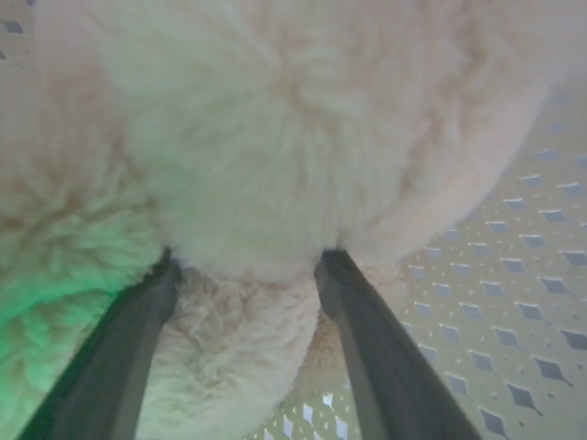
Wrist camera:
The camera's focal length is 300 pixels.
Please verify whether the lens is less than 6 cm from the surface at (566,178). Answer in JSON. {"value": false}
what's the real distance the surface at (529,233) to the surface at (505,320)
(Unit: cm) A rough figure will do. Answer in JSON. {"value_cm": 4}
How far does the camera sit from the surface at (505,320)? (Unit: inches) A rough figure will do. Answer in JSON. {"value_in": 4}
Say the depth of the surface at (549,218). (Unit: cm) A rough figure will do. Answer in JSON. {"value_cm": 12}
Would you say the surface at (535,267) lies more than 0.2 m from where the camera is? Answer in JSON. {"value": false}
